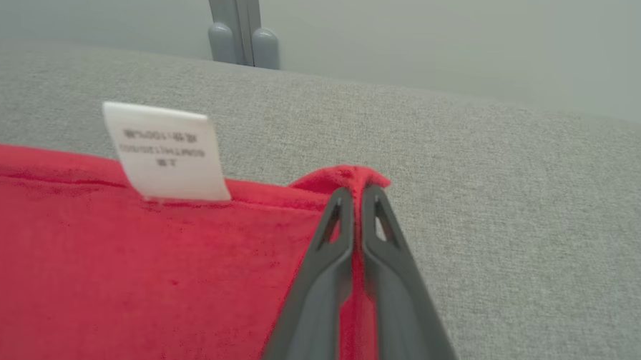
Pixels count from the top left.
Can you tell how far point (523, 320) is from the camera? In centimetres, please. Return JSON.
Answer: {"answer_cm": 16.3}
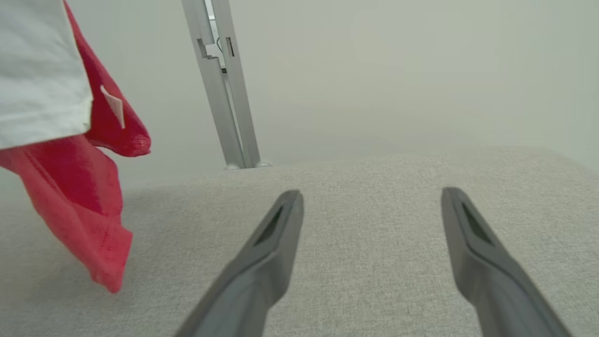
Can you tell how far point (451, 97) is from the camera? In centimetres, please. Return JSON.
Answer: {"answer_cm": 69.8}
